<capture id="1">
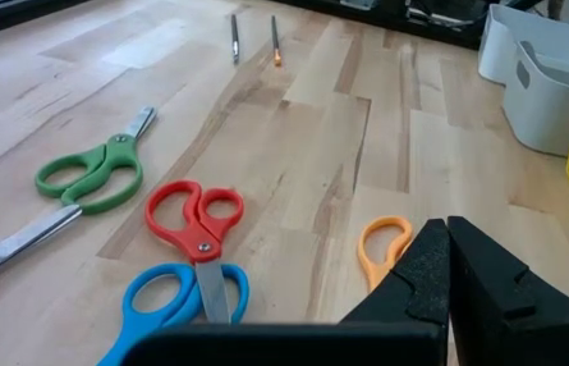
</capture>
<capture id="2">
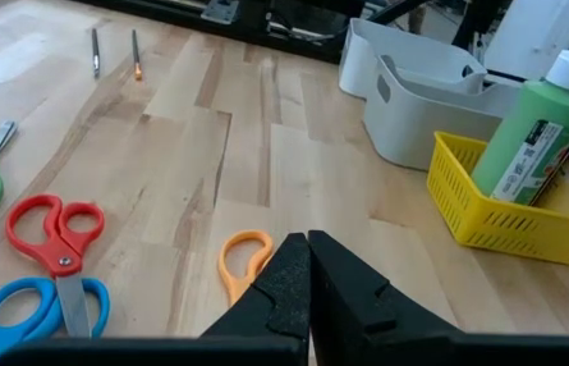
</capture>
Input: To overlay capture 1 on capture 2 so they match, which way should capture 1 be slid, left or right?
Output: left
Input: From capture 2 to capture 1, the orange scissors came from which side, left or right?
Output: left
